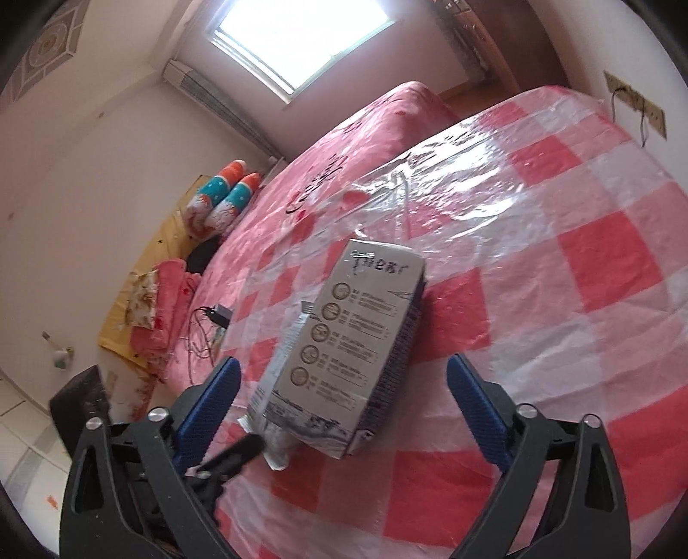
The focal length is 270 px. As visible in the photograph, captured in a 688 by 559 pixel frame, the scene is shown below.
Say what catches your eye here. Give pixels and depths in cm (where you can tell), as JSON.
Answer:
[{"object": "bright window", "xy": [300, 34]}, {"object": "carton", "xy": [344, 344], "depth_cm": 14.6}]

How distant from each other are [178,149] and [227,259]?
1.870m

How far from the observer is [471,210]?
18.7cm

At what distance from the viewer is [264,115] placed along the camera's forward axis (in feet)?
7.789

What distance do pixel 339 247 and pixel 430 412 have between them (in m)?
0.214

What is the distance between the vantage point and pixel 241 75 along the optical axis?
6.452 ft

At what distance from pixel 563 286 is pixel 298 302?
0.261 metres

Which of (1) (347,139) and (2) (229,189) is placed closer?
(1) (347,139)

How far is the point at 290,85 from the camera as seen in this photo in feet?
6.991

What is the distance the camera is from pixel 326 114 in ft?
7.394

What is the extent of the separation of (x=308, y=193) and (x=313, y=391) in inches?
32.79

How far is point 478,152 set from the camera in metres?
0.218

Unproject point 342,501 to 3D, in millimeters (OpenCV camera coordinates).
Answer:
(-3, 135, 125)

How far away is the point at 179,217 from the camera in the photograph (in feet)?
6.663

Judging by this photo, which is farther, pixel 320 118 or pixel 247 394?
pixel 320 118

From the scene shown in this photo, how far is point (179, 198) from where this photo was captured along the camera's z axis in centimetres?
210.2

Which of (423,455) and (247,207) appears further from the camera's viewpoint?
(247,207)

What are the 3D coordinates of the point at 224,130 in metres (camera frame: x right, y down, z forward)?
(-1.451, -1.819, 2.507)
